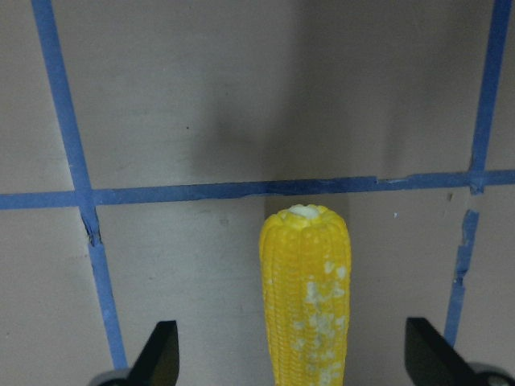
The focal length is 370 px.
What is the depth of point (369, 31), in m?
0.195
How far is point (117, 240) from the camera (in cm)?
23.1
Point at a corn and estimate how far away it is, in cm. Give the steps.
Location: (304, 243)
Opposite edges: (263, 295), (348, 295)
Apparent size = 348 - 263 = 85 px
Physical size ≈ 4.7 cm
Depth = focal length · physical size / apparent size = 370 · 4.7 / 85 = 20.5 cm
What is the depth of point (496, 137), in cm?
21.9
